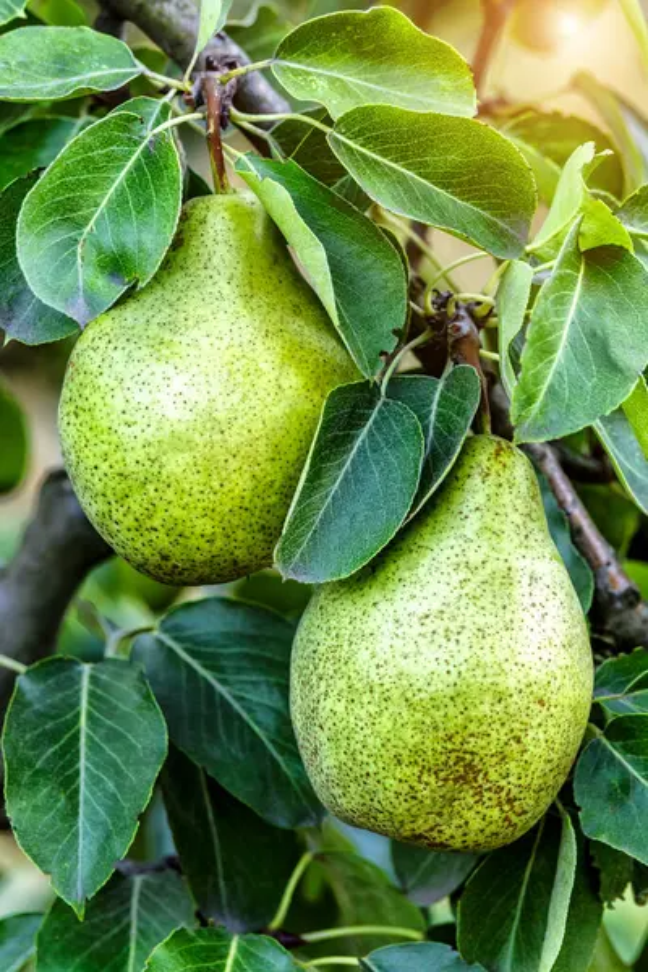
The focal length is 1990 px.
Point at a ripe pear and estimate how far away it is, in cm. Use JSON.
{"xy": [447, 669], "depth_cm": 46.7}
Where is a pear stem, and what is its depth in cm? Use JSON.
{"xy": [214, 132], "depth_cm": 49.3}
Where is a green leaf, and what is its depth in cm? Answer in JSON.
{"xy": [232, 702], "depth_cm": 57.5}
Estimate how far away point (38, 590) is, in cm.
66.9
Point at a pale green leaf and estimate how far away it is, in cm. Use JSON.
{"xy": [102, 213], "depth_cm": 48.1}
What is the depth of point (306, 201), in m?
0.491
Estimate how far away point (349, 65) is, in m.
0.498
